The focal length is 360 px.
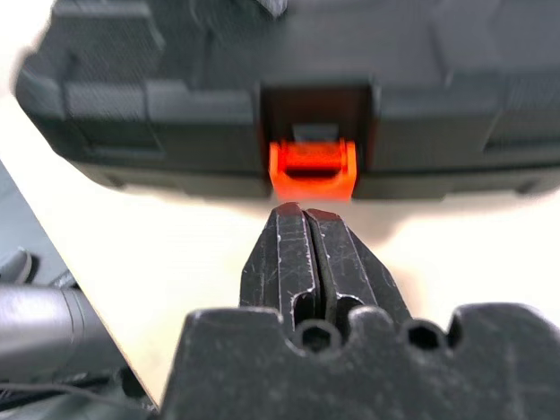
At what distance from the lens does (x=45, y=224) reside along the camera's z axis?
0.175 metres

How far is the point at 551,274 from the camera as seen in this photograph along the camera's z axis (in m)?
0.138

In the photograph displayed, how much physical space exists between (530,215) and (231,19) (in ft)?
0.474

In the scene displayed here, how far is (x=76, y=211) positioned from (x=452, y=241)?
17.8 centimetres

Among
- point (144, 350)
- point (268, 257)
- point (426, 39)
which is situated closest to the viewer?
point (268, 257)

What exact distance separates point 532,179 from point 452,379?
11.9 cm

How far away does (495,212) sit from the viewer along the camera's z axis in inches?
5.88

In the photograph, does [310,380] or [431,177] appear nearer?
[310,380]

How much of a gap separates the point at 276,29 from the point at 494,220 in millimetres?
116

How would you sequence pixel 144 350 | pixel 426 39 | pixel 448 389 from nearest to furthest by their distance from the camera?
pixel 448 389 < pixel 426 39 < pixel 144 350

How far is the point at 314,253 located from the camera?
7.4 cm

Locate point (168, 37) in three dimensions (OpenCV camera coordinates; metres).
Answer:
(-0.042, -0.065, 0.132)

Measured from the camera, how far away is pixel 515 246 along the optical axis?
0.470 ft

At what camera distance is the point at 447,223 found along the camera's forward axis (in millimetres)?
149

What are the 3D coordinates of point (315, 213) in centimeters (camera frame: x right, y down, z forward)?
(0.9, 0.1, 9.1)

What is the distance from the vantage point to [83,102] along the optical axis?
4.91 inches

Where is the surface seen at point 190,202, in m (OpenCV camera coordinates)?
(-0.043, -0.004, 0.172)

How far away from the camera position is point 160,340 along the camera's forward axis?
0.142 m

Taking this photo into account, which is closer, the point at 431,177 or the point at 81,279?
the point at 431,177

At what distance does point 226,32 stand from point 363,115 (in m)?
0.060

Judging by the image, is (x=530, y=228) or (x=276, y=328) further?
(x=530, y=228)

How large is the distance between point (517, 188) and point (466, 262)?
3.6 centimetres

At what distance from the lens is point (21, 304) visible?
32.3 centimetres
